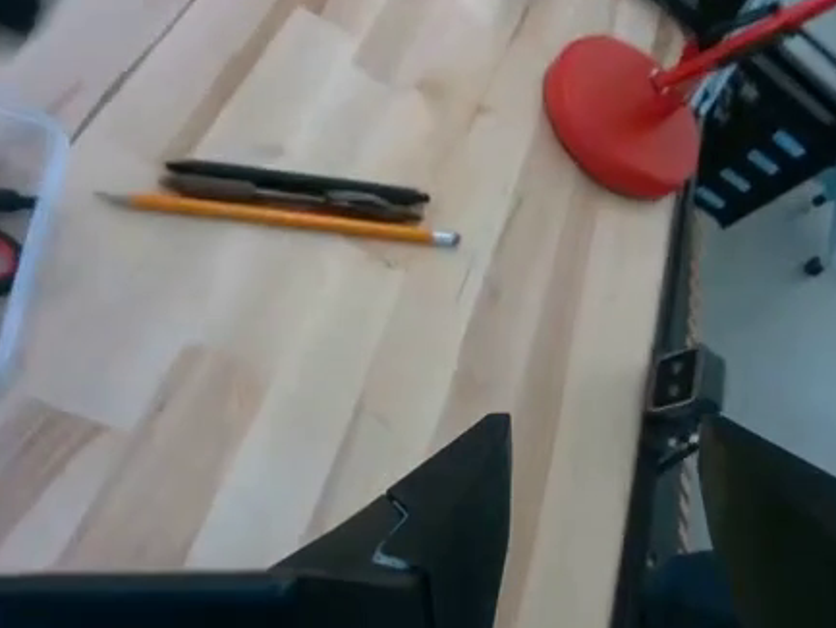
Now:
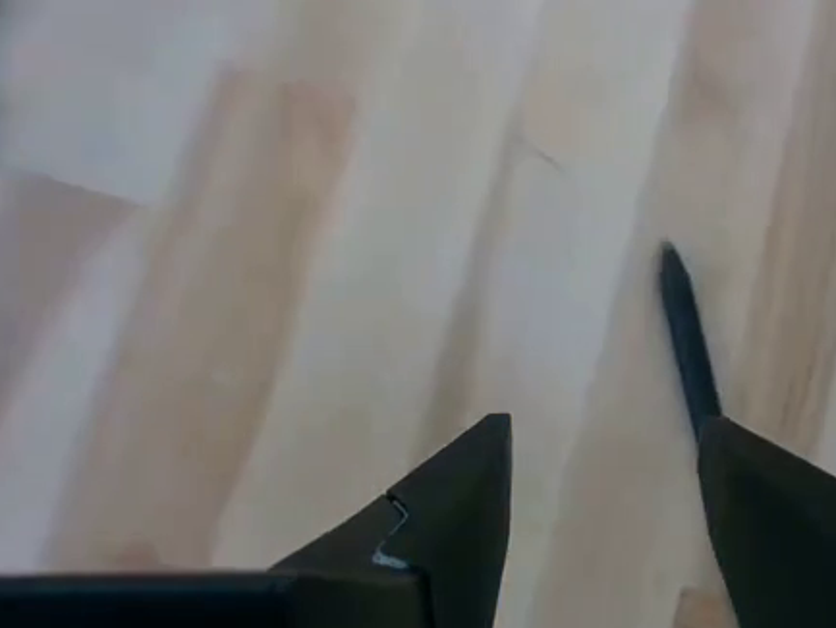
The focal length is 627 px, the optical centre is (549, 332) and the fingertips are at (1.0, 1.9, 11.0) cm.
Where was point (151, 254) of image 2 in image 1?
[117, 460]
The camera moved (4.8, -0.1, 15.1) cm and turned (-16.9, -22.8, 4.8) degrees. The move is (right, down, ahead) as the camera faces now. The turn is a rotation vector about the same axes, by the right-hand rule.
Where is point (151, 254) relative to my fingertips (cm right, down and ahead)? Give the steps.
Same point in image 1: (117, 460)
Lens distortion: small
Without the rotation = (117, 460) rotated by (16.9, 22.8, -4.8) degrees = (426, 286)
Parallax in x = 426 - 151 = 275 px
Pixels from centre = 426 - 549 = -123 px
Depth = (focal length * move right - pixels from centre * move ahead) / parallax = (627 * 4.8 - (-123) * 15.1) / 275 = (3009.6 - (-1857.3)) / 275 = 4866.9 / 275 = 17.7 cm
Right of the camera ~ -11.4 cm
Down from the camera ~ -2.2 cm
Offset = (right, down, depth) - fingertips = (-11.4, -2.2, 17.7) - (1.0, 1.9, 11.0) = (-12.4, -4.1, 6.7) cm
Is that point where the fingertips would close? no
